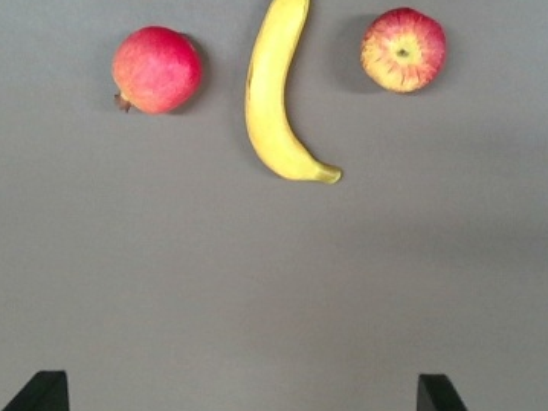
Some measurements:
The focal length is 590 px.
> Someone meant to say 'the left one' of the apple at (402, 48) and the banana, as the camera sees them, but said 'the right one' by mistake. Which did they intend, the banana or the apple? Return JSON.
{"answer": "the banana"}
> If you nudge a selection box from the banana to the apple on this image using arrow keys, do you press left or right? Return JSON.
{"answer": "right"}
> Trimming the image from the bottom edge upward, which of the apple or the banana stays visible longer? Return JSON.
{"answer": "the apple"}
